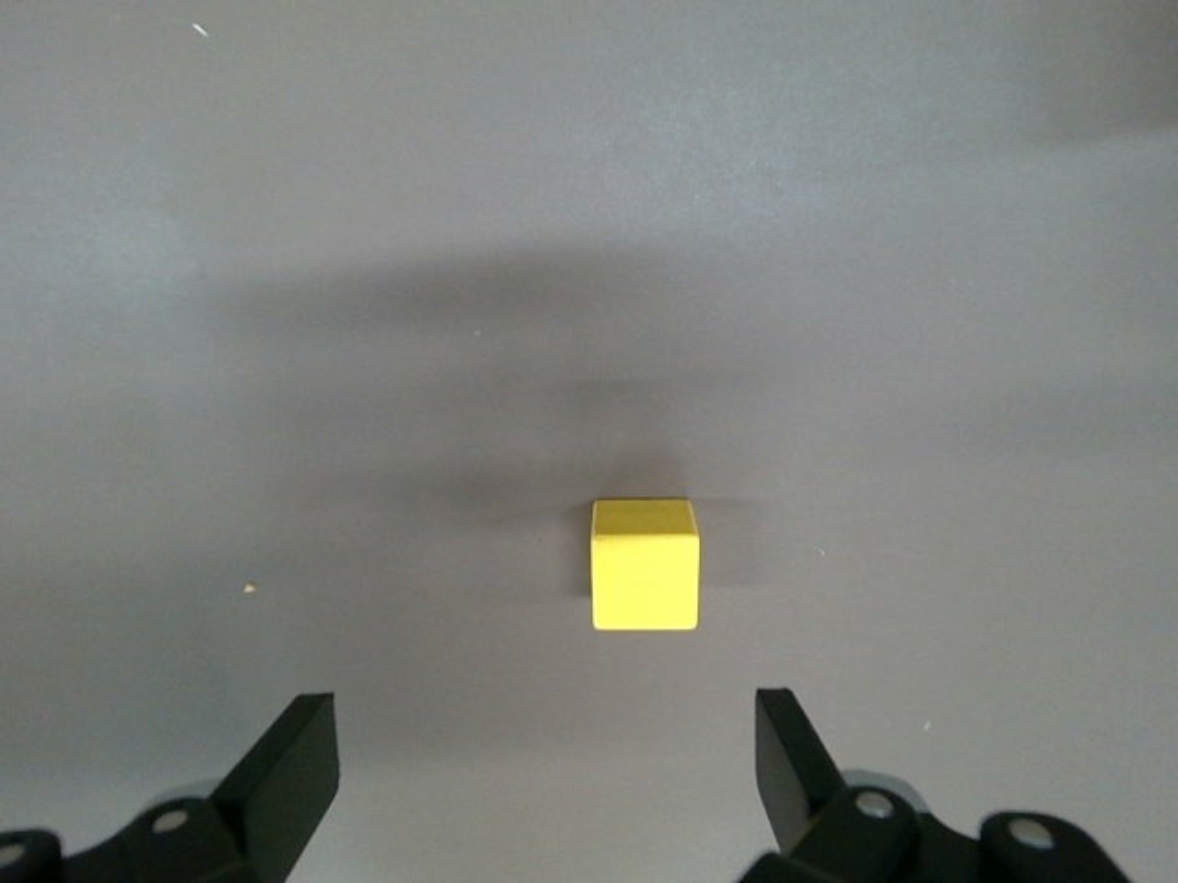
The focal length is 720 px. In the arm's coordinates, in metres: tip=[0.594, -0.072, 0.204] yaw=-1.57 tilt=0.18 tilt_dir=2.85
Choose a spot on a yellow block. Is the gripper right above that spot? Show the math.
Yellow block: at (645, 550)
Where the gripper would land: (589, 444)
Offset right in the picture ≈ 0.028 m
Offset up in the picture ≈ -0.037 m
Picture right, in the arm's axes = (cos(yaw), sin(yaw)) = (cos(-1.57), sin(-1.57)) = (0.001, -1.000)
Picture up, in the arm's axes = (-sin(yaw), cos(yaw)) = (1.000, 0.001)
Move = offset right × picture right + offset up × picture up = 0.028 × (0.001, -1.000) + (-0.037) × (1.000, 0.001) = (-0.037, -0.028) m
Target = tip + move = (0.594, -0.072) + (-0.037, -0.028) = (0.557, -0.100) m
Distance to move = √((-0.037)² + (-0.028)²) = 0.046 m
Lined up (within 0.02 m)? 0.046 ≥ 0.02, so no
